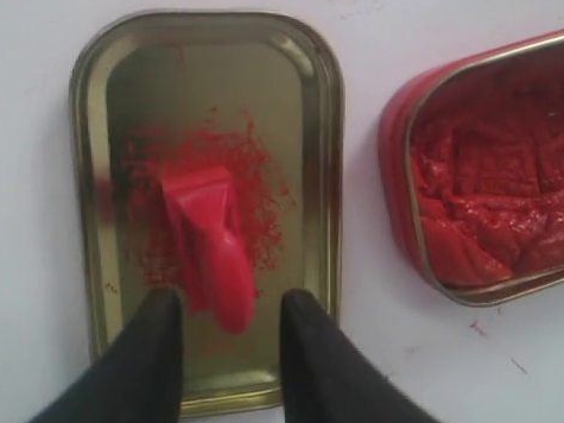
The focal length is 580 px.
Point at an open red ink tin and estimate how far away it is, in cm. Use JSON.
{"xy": [515, 172], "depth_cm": 21.7}
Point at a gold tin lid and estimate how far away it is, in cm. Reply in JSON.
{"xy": [321, 124], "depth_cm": 20.3}
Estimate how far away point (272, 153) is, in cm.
20.2
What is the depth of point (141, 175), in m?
0.195
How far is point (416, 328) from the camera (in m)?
0.221
